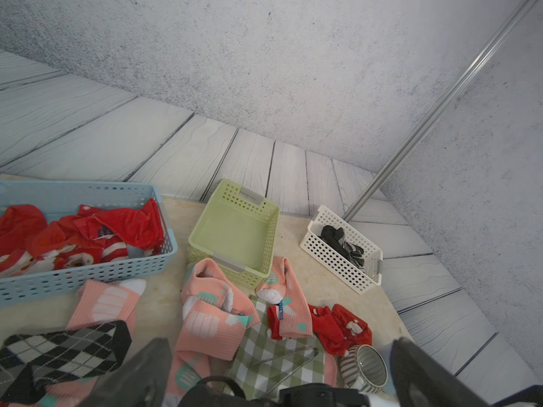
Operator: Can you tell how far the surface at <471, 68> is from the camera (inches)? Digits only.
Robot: 28.3
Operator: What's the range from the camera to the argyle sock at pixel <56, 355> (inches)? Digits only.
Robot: 13.0
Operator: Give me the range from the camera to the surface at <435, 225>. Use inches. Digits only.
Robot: 31.1
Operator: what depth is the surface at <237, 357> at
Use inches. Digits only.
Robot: 17.4
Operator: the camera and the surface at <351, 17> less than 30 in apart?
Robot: Yes.
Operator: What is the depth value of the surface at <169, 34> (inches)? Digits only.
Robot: 19.3
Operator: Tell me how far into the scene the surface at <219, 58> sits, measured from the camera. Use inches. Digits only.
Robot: 21.5
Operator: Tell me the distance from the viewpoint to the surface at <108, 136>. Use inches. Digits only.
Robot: 22.1
